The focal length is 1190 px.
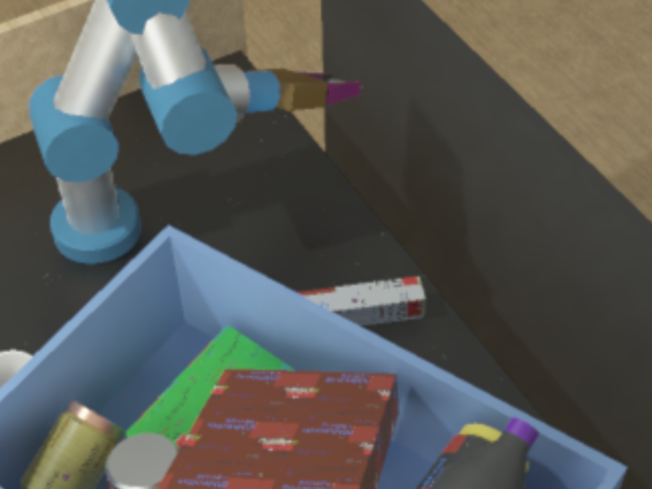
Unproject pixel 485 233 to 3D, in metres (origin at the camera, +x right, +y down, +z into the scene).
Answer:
(0.232, -0.015, 1.772)

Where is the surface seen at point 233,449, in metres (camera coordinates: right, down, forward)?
(-0.094, 0.208, 1.196)

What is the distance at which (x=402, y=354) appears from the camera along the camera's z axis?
130.9cm

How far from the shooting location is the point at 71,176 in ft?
4.97

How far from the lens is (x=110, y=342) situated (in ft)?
4.66

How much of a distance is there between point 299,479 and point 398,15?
0.84 metres

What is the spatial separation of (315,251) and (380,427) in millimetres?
462

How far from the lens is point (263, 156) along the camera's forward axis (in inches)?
69.66

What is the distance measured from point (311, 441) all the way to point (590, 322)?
0.55 meters

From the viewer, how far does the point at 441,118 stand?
1.76m

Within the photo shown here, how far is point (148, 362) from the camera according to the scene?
4.968 feet

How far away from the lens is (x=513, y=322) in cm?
180.0

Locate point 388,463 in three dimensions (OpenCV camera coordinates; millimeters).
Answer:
(75, 260, 1409)

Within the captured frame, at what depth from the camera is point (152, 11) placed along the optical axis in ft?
4.55

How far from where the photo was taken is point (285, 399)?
1.28 m
